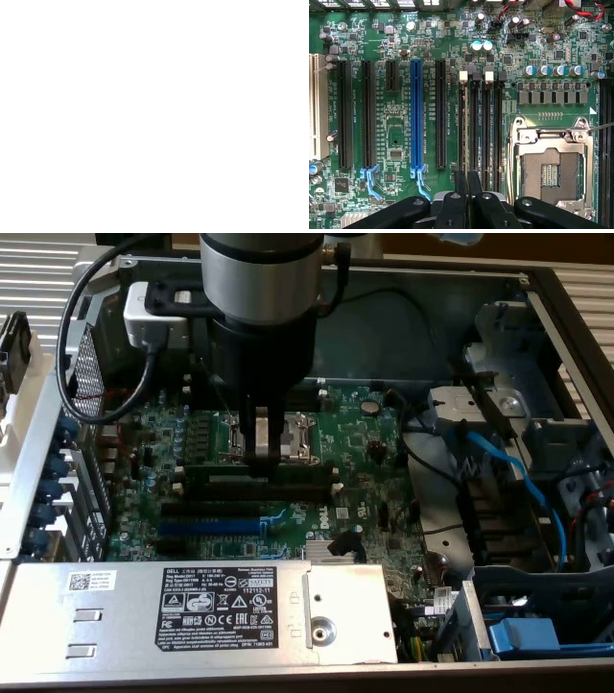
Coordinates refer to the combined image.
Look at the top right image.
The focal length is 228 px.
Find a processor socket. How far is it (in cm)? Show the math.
Position in the image: (552, 168)
Edge pixels: (507, 168), (592, 168)
Apparent span = 592 − 507 = 85 px
Real span ≈ 7.6 cm
Depth = focal length × real span / apparent span = 228 × 7.6 / 85 = 20.4 cm
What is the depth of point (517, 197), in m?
0.198
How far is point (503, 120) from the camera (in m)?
0.199
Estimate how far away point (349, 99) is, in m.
0.194
